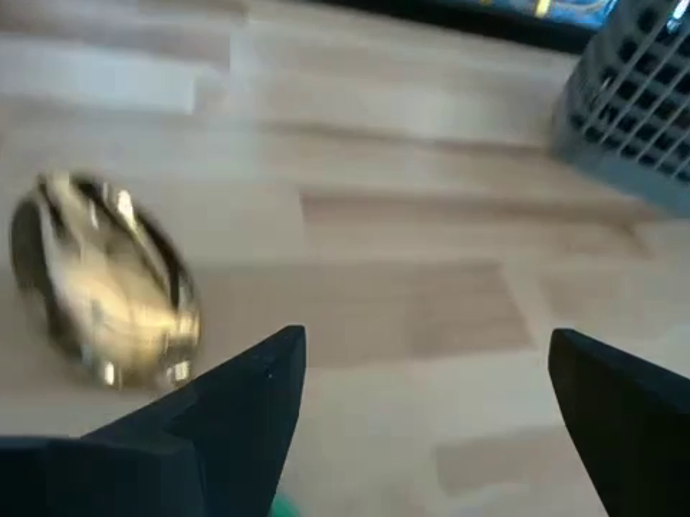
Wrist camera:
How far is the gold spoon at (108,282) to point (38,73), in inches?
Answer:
5.4 inches
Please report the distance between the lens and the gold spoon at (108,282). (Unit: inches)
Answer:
5.1 inches
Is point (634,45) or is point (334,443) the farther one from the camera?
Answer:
point (634,45)
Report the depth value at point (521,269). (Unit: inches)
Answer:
8.1 inches
